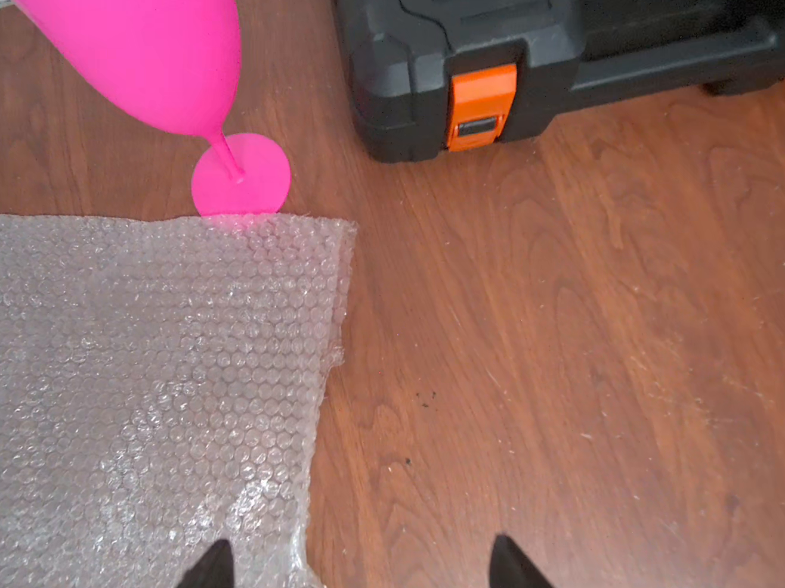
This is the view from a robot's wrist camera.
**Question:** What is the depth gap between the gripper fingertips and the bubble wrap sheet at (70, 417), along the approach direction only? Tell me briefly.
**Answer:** 14.6cm forward.

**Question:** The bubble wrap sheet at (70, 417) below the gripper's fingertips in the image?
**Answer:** No.

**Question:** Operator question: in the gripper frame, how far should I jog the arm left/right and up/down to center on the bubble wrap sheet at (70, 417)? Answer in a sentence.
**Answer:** It's 19.5cm left and 8.4cm down.

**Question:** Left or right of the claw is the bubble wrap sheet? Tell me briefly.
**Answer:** The bubble wrap sheet? left.

